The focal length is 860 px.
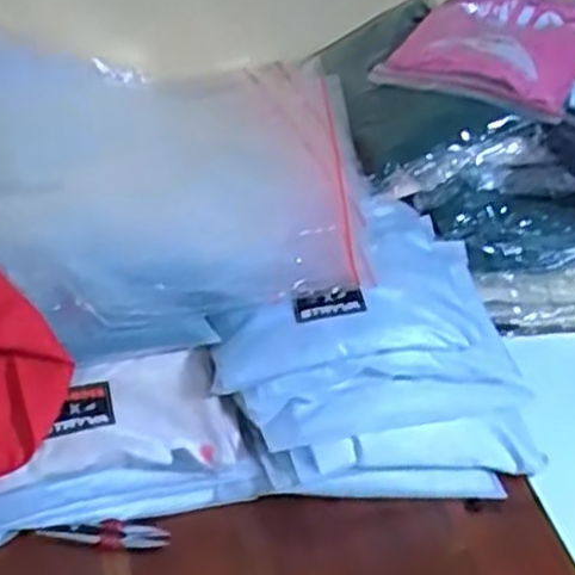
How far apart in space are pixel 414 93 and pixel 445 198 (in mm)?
109

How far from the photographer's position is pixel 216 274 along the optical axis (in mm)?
707

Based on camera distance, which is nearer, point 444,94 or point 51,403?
point 51,403

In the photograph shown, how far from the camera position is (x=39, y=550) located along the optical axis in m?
0.642

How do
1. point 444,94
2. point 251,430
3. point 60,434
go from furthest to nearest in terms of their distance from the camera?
point 444,94, point 251,430, point 60,434

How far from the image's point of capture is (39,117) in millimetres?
864

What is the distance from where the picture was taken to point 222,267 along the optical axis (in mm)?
709

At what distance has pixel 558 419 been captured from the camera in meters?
0.822

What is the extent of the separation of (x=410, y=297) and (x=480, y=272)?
18.0 cm

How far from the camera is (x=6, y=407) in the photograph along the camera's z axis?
0.639 metres

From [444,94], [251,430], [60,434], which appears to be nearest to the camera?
[60,434]

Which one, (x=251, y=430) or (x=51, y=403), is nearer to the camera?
(x=51, y=403)

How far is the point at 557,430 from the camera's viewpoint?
81.1 cm

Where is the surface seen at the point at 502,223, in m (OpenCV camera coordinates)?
(0.218, -0.065, 0.870)

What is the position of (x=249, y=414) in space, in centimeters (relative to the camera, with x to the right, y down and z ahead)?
(-3.0, 10.1, 69.4)

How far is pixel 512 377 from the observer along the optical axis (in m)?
0.732

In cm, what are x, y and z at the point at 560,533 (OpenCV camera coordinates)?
(22.4, 20.2, 71.8)

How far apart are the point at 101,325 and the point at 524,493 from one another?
1.269ft

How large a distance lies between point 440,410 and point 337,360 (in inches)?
4.04

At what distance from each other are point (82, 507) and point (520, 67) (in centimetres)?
59.7

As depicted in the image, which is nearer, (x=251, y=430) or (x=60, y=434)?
(x=60, y=434)

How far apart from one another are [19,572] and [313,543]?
226 mm

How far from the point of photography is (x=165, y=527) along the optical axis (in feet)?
2.217
